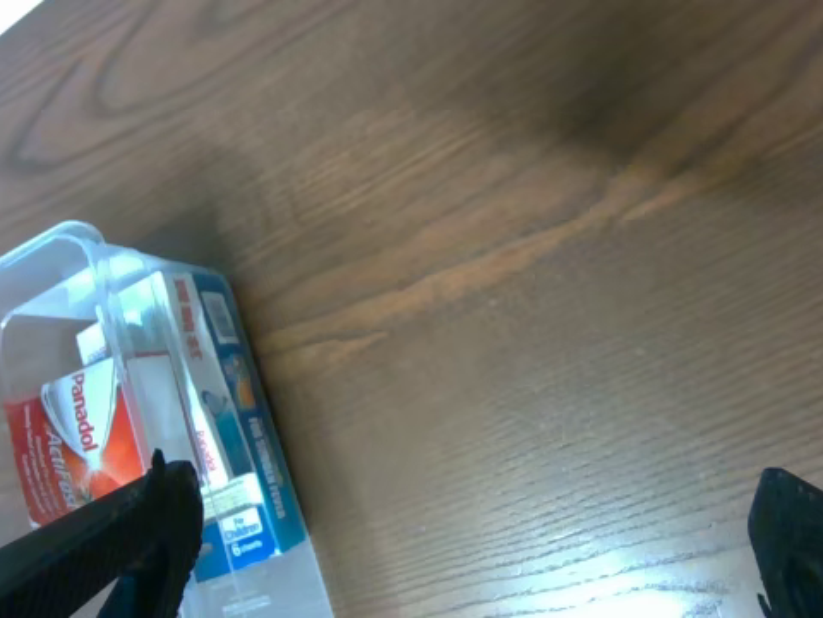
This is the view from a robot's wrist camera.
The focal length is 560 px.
forward end effector travel left to the container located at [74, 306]: 220 mm
the container lateral position vs fingertips: 236 mm to the left
